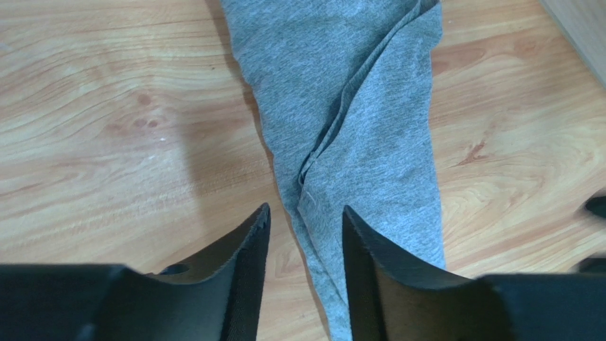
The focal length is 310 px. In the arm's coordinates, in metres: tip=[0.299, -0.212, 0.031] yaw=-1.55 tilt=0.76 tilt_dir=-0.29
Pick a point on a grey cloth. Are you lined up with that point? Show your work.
Grey cloth: pixel (331, 55)
Where the gripper would land if lowered straight down: (299, 206)
Offset right in the image ≈ 0.014 m
Offset up in the image ≈ 0.075 m
Image right, in the arm's axes = (cos(yaw), sin(yaw)) = (cos(-1.55), sin(-1.55)) = (0.021, -1.000)
Image up, in the arm's axes = (-sin(yaw), cos(yaw)) = (1.000, 0.021)
Move = offset right · image right + offset up · image up = 0.014 · (0.021, -1.000) + 0.075 · (1.000, 0.021) = (0.075, -0.012) m
Goal = tip + move = (0.299, -0.212) + (0.075, -0.012) = (0.374, -0.224) m
Length of the move = √(0.075² + (-0.012)²) = 0.076 m
Lined up (within 0.02 m)? 0.076 ≥ 0.02, so no
